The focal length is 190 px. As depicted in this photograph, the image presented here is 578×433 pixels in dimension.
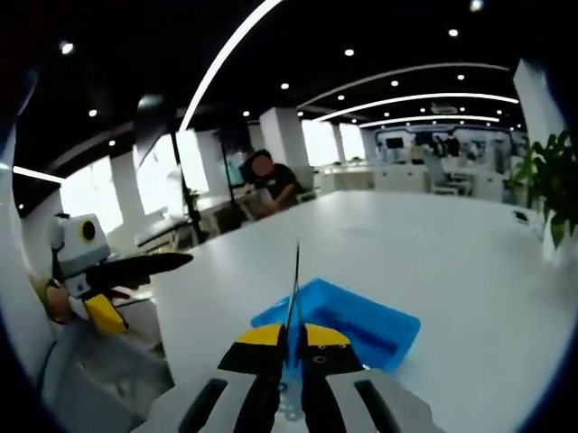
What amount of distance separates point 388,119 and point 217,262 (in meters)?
5.992

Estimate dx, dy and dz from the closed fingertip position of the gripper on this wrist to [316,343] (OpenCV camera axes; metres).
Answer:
(0.008, -0.009, -0.047)

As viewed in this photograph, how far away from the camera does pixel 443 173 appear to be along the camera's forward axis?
1.452 meters

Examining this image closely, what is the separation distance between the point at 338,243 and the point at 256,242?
0.280m

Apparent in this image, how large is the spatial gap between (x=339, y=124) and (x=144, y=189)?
5.206 m

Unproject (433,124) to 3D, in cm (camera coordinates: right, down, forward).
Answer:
(379.7, -283.2, 342.7)

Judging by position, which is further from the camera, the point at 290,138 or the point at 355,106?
the point at 355,106

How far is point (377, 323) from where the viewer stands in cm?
19.7

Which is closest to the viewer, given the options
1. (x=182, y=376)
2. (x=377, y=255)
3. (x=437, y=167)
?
(x=182, y=376)

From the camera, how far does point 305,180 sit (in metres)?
2.426

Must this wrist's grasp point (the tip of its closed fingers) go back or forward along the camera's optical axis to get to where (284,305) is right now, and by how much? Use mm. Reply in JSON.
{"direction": "forward", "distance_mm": 118}

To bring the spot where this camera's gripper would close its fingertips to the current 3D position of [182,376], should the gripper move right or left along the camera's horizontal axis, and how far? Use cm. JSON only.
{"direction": "left", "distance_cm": 15.6}

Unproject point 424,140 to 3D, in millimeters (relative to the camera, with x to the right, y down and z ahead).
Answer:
(3384, -2306, 3562)

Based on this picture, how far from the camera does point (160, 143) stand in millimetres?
3065

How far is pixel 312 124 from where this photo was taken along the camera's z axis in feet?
14.855

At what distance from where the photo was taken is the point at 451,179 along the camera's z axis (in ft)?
5.616

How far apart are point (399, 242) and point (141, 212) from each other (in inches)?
171.13

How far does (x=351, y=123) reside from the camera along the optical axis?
15.560ft

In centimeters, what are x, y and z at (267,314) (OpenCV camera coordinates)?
(-3.0, 10.8, 23.0)

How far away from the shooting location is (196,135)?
11.378ft

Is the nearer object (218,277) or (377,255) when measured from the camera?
(377,255)

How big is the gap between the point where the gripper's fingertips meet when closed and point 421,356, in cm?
17.7

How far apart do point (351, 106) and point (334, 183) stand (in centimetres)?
277.0

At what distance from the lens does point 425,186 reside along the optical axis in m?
1.972

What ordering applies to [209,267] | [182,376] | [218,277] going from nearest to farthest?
[182,376], [218,277], [209,267]

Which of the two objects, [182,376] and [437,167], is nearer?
[182,376]

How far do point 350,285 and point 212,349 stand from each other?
0.847 ft
